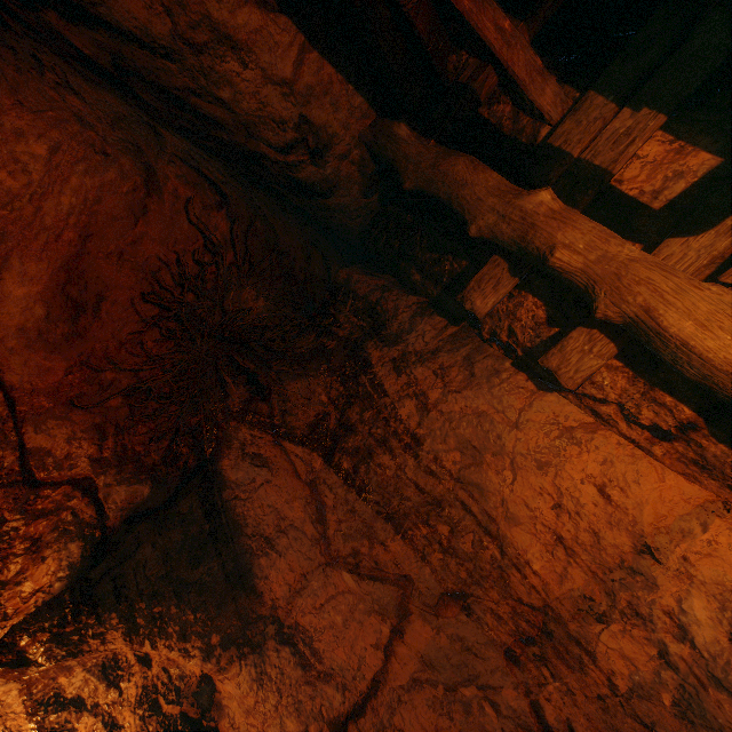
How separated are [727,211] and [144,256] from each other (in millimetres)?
3270

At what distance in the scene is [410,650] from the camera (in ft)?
8.96

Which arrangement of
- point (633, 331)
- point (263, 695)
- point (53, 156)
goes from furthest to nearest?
point (263, 695) > point (53, 156) > point (633, 331)

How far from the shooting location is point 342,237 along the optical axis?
388 cm

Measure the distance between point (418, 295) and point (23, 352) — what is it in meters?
2.82

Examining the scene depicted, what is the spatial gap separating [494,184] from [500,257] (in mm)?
441

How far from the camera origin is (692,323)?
4.99 feet

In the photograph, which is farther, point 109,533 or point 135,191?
point 109,533

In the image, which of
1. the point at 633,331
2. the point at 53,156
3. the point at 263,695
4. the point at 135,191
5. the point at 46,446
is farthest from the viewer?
the point at 263,695

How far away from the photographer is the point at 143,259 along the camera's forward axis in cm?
238

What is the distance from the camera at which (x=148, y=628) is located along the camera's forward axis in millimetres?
3014

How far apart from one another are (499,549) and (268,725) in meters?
2.54

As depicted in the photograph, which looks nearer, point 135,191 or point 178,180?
point 135,191

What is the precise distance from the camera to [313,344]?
345 cm

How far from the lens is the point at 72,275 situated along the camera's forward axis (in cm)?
215

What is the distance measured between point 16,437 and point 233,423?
1388mm

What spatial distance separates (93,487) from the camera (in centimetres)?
272

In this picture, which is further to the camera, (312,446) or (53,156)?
(312,446)

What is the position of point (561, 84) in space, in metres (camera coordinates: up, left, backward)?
(1.88, -1.30, -2.44)

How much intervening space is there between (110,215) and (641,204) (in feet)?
10.3

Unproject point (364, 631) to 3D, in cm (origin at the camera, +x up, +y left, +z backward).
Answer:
(-214, 1, -295)

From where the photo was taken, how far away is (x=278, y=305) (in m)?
3.22

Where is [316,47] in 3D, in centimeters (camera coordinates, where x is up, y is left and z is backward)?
(203, 32, -233)
